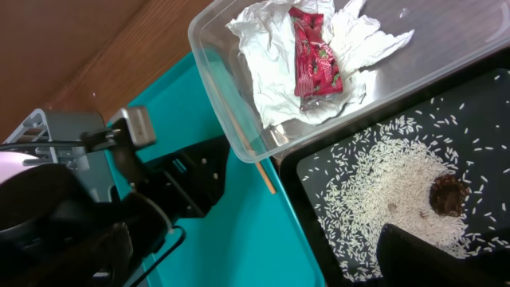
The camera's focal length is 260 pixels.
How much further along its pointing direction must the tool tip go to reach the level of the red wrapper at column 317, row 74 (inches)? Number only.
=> 8.8
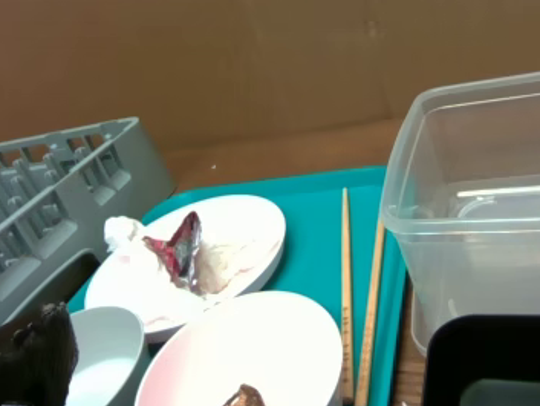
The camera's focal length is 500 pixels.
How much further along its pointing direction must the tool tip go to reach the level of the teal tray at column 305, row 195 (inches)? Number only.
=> 14.9
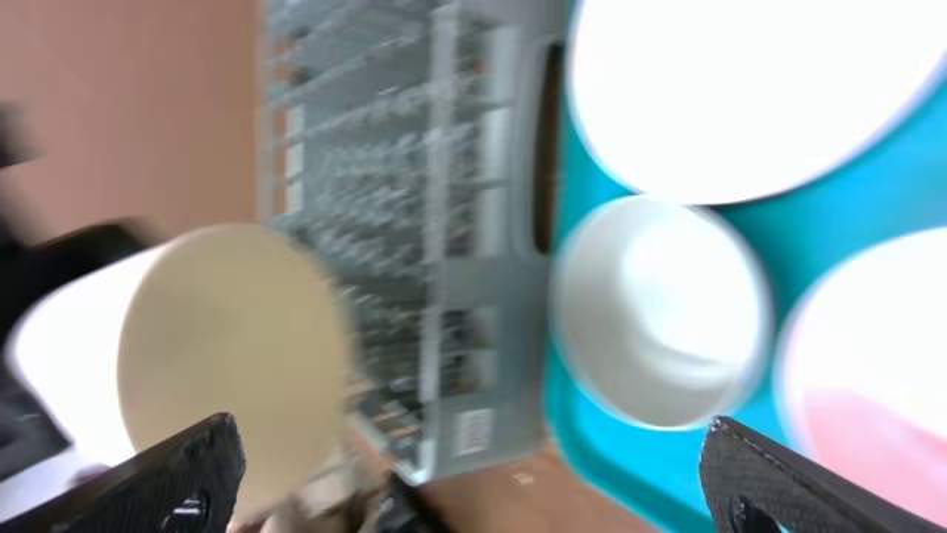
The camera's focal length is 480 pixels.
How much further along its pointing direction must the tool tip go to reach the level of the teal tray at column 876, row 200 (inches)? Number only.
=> 5.0
